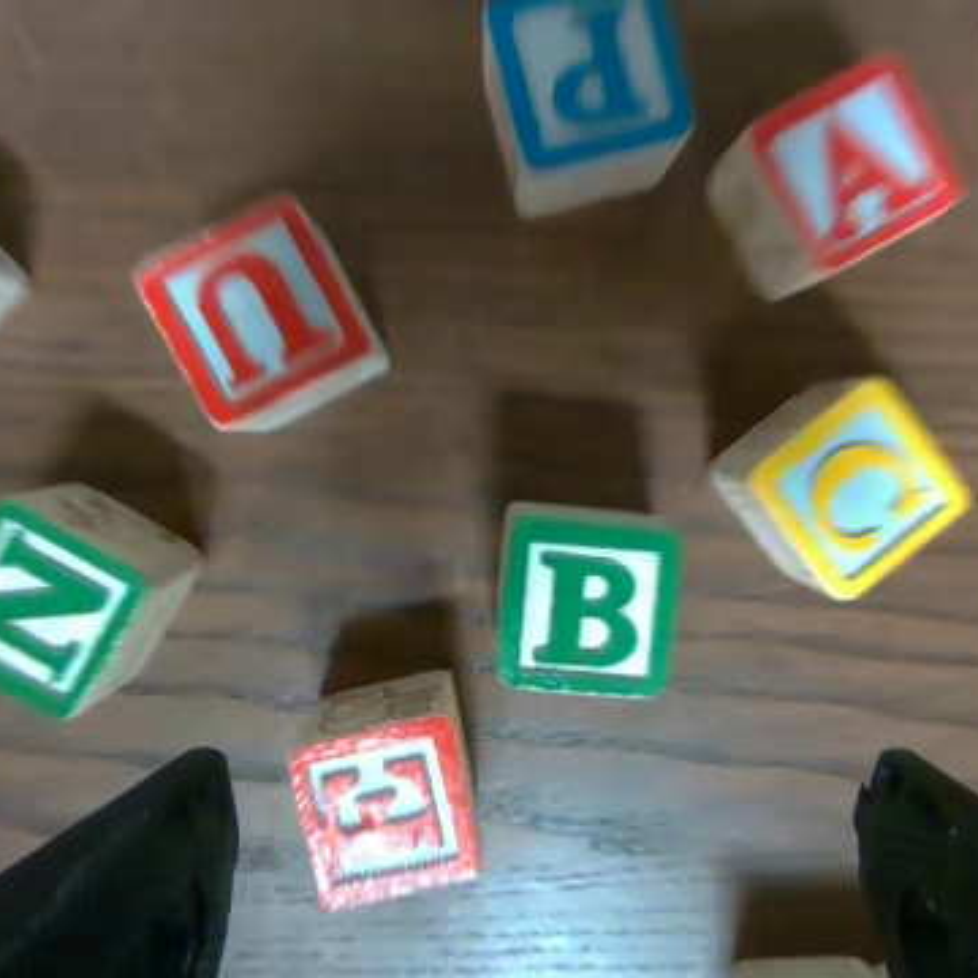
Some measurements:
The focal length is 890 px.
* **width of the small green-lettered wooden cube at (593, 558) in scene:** 30 mm.
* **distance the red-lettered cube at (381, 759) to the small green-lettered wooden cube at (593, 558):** 50 mm.
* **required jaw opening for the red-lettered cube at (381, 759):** 30 mm.
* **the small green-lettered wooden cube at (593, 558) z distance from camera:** 152 mm.
